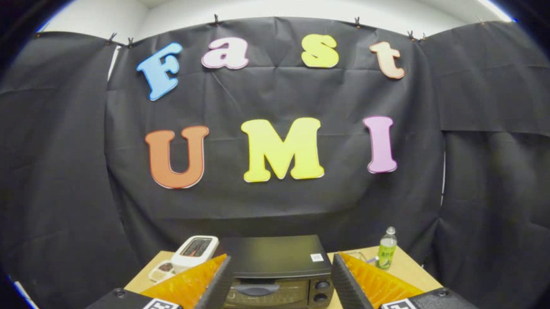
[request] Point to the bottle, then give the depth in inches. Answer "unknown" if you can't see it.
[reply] (386, 250), 20.6 inches
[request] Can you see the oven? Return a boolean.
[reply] True
